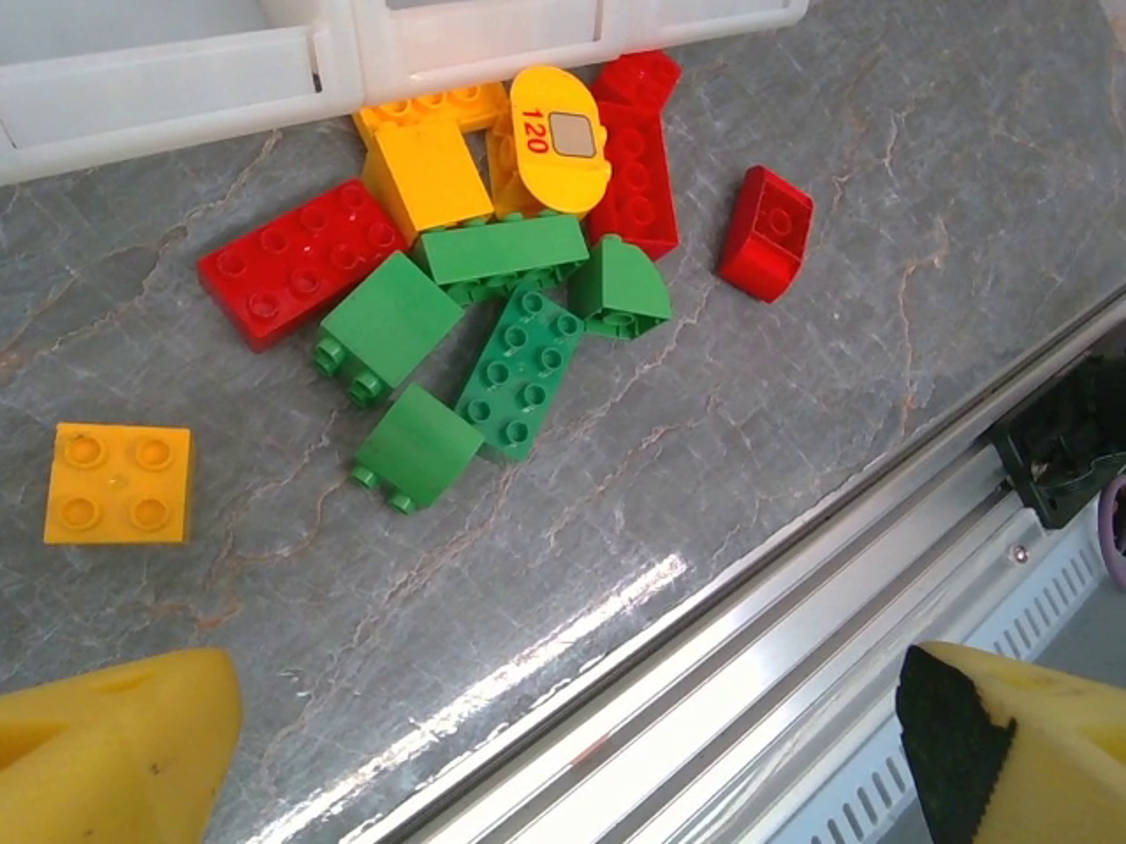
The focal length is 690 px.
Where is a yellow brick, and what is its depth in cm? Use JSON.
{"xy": [118, 475], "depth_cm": 18.3}
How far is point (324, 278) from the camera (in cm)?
23.5
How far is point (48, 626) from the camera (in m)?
0.20
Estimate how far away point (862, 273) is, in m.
0.38
